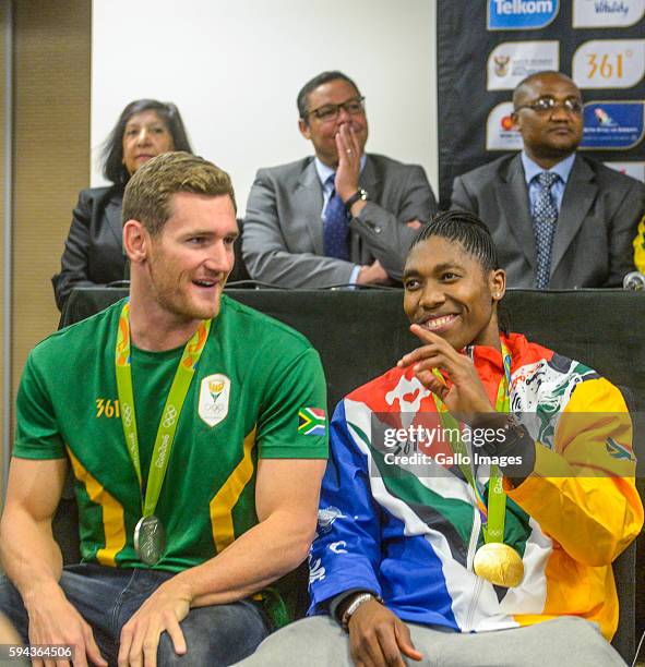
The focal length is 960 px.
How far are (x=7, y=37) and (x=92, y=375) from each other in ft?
10.9

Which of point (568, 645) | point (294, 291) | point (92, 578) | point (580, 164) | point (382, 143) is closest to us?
point (568, 645)

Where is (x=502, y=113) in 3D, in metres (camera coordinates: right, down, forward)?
(0.76, -0.92, 4.05)

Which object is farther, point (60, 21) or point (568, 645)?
point (60, 21)

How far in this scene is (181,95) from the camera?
174 inches

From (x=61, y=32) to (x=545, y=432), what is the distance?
3699 millimetres

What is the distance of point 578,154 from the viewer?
3760mm

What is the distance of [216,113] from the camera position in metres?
4.42

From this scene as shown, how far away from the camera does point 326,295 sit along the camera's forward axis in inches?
84.8

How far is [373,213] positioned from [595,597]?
2014 millimetres

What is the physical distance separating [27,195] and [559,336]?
3272mm

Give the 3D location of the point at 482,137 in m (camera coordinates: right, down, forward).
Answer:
(0.68, -0.83, 4.06)

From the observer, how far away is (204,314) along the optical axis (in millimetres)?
1781

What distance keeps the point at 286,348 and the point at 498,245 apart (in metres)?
1.78

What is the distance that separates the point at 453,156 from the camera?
4094 millimetres

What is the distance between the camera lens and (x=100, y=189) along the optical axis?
3809 millimetres

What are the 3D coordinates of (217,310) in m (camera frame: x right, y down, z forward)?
(-0.19, -0.04, 1.79)

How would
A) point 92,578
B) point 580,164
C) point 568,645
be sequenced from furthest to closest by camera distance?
point 580,164 > point 92,578 > point 568,645

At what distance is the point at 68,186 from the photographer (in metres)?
4.60

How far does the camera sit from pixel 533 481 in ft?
4.96

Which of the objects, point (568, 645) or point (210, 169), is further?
point (210, 169)

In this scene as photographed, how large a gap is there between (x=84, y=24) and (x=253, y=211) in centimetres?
156
